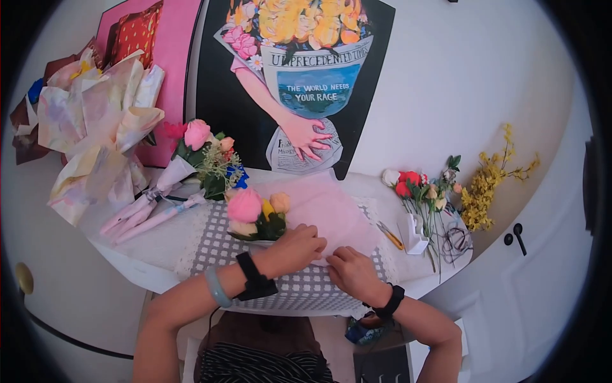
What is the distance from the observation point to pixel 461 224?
0.558m

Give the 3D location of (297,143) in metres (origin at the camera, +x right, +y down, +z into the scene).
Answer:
(-0.003, -0.116, 0.524)

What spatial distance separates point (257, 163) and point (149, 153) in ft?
1.109

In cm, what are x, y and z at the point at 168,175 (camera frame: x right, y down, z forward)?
(-26.8, -2.3, 33.6)

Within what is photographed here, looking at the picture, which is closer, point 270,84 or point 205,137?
point 205,137

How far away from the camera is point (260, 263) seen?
0.269 metres

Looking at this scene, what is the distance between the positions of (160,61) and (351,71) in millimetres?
493

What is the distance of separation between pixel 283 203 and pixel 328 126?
0.251 m

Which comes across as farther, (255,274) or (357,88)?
(357,88)

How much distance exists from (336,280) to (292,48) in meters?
0.501

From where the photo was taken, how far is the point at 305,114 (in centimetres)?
47.5

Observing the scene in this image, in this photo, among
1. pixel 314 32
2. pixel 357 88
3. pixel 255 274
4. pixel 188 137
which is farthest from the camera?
pixel 357 88

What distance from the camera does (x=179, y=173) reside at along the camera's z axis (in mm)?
344

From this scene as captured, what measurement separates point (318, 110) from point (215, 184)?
0.306 metres

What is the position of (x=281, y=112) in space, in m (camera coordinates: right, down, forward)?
(-0.044, -0.186, 0.471)

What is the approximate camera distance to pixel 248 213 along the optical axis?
12.06 inches

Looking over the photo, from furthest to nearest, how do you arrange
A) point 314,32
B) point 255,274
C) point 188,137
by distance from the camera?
point 314,32, point 188,137, point 255,274

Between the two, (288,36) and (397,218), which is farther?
(397,218)

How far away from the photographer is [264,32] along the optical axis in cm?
34.3

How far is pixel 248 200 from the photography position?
309 mm

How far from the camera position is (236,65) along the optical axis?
1.277ft

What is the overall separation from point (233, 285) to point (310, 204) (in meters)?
0.285

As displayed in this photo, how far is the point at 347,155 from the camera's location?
1.814ft
